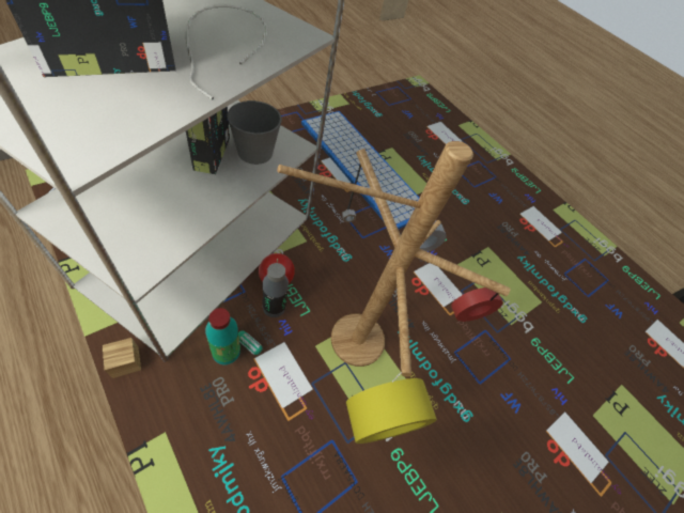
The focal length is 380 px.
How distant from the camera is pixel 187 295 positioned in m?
0.732

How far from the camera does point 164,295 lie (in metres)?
0.724

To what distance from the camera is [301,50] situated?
52.5 centimetres

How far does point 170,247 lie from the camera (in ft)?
1.806

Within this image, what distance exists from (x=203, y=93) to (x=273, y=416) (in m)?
0.502

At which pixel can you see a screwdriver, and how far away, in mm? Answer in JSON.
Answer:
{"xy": [249, 342], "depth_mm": 689}

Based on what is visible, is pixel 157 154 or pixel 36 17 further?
pixel 157 154

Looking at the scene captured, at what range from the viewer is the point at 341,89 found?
2361 mm

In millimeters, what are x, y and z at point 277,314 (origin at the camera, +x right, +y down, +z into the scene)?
(-125, 112, 737)

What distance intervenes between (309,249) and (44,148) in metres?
0.588

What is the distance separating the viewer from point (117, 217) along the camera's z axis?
1.848ft

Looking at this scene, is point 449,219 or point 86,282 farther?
point 449,219

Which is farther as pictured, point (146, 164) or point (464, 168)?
point (146, 164)

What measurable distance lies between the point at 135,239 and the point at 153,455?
0.330 m

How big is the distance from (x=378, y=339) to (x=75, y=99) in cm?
58.7

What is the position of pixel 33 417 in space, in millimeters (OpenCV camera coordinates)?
(-909, 474, 1126)

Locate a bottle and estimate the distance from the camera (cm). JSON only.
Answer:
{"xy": [275, 291], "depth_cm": 66.3}

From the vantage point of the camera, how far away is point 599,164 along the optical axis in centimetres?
239.0

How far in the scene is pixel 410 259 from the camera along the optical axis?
49.3 centimetres
